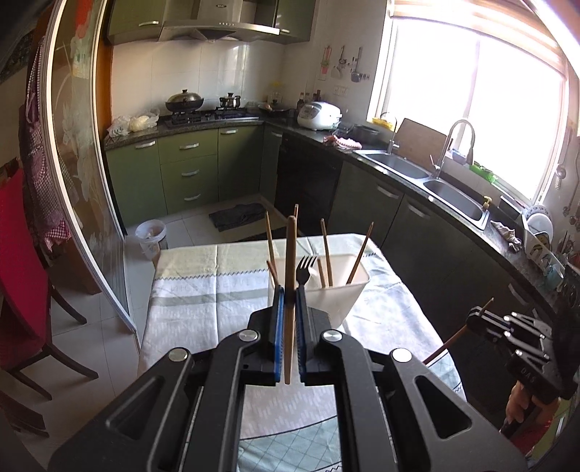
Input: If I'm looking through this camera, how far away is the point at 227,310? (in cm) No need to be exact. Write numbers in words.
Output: Forty-one centimetres.
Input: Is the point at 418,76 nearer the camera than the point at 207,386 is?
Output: No.
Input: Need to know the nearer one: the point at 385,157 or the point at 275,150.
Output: The point at 385,157.
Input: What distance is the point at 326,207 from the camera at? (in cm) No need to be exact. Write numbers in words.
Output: One hundred thirty-seven centimetres.
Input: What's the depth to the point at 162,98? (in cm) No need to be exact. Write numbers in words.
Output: One hundred forty-four centimetres.
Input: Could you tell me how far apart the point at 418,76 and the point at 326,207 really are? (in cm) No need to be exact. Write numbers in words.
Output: One hundred twenty-four centimetres.
